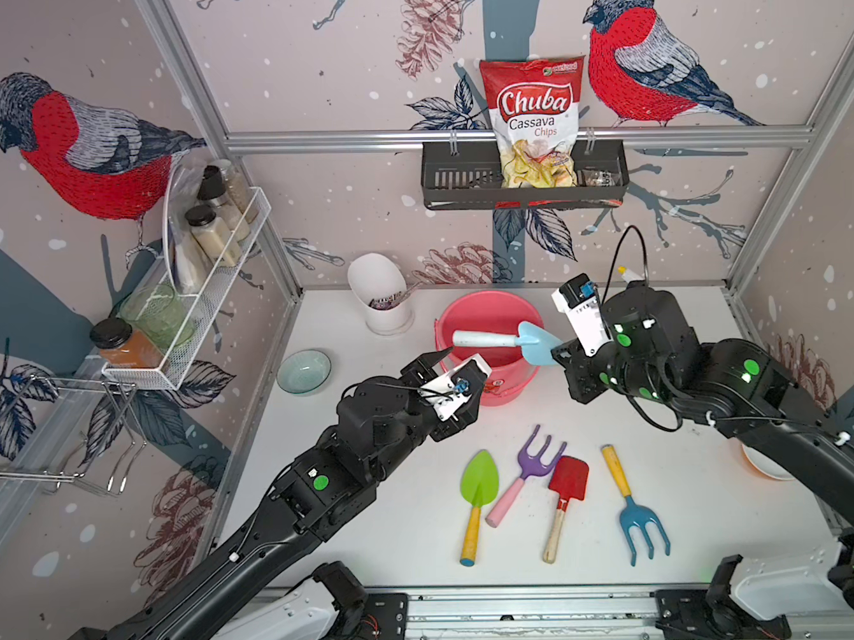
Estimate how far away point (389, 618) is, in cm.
74.4
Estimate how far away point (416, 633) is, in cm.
73.7
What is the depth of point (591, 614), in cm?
76.4
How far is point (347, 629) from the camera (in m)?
0.660
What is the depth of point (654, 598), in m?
0.774
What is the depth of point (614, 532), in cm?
85.0
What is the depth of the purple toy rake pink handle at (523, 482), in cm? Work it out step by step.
Edge pixels: (495, 526), (551, 437)
Physical span ~ 20.5 cm
Span in the image = sqrt((551 - 495)**2 + (526 - 437)**2) = 105 px
Focal length ~ 460 px
Distance = focal length * physical span / span in the image = 460 * 20.5 / 105 = 89.8 cm
